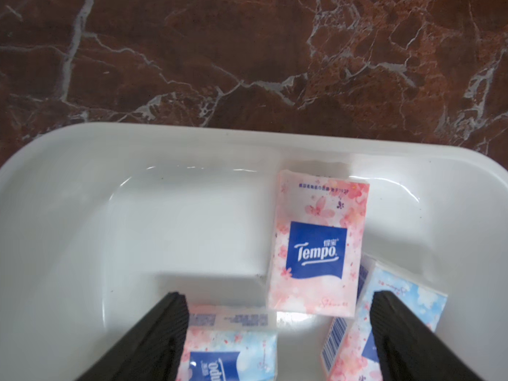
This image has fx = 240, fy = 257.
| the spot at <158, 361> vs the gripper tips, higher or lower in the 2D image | Lower. |
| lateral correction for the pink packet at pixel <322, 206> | Right: 0.025 m. |
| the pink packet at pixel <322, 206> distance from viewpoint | 0.139 m. |
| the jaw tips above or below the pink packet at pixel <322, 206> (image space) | Below. |
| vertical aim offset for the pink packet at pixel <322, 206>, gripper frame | Up: 0.006 m. |
